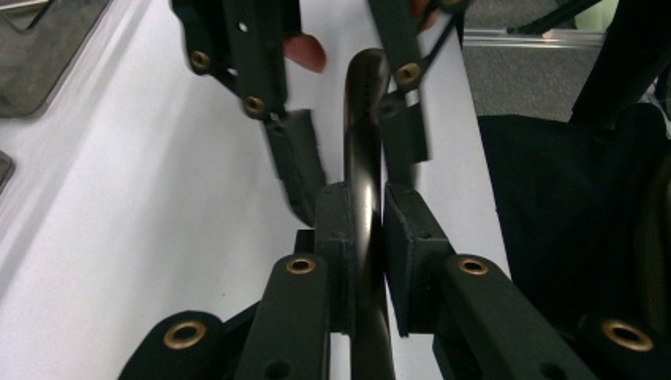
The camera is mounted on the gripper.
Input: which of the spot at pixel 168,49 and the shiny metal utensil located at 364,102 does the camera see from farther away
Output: the spot at pixel 168,49
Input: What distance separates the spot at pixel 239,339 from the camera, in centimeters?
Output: 6 centimeters
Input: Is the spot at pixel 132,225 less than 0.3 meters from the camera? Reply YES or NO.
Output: YES
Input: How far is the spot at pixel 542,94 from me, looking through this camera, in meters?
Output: 1.00 meters
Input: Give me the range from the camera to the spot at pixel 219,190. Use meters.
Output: 0.18 meters
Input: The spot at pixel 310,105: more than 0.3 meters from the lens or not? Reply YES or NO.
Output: NO
